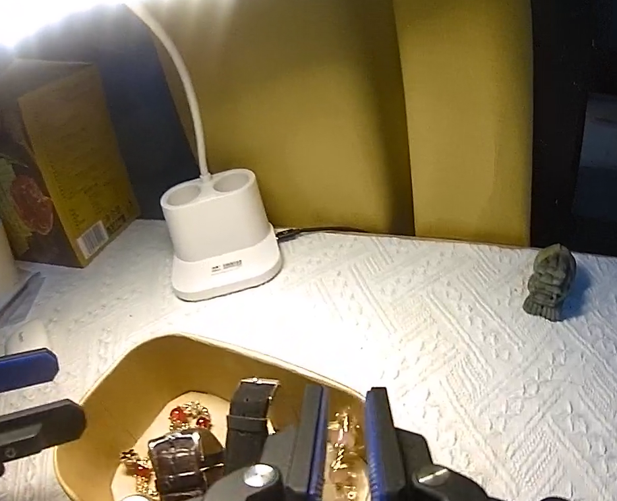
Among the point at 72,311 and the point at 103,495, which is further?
the point at 72,311

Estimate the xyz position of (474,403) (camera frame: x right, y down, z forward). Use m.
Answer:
(0.099, 0.091, 0.214)

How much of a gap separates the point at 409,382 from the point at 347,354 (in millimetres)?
49

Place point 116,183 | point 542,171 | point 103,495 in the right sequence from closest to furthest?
1. point 103,495
2. point 542,171
3. point 116,183

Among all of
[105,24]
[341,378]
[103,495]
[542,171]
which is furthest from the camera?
[105,24]

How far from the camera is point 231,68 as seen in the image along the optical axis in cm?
33.1

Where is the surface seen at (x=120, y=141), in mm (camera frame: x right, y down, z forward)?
(-238, -141, 460)

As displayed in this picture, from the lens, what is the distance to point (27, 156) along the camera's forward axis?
1.143 feet

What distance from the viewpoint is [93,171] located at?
427mm

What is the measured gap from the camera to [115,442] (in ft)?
0.680

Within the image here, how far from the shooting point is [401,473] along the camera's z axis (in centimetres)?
7.0

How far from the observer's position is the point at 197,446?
0.149 metres

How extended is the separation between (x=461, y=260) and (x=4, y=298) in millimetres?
516

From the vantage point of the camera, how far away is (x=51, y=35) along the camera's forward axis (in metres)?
0.381

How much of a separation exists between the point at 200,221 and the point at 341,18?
0.211 meters

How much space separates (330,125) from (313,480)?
316 mm

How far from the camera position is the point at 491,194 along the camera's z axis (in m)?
0.310

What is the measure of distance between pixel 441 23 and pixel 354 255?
0.214 meters

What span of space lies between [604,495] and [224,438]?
0.728 feet

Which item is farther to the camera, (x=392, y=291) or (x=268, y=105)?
(x=268, y=105)

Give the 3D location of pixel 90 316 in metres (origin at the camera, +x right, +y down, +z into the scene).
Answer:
(-0.213, 0.059, 0.348)

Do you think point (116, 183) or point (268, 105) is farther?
point (116, 183)

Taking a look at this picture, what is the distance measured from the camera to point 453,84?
10.44 inches
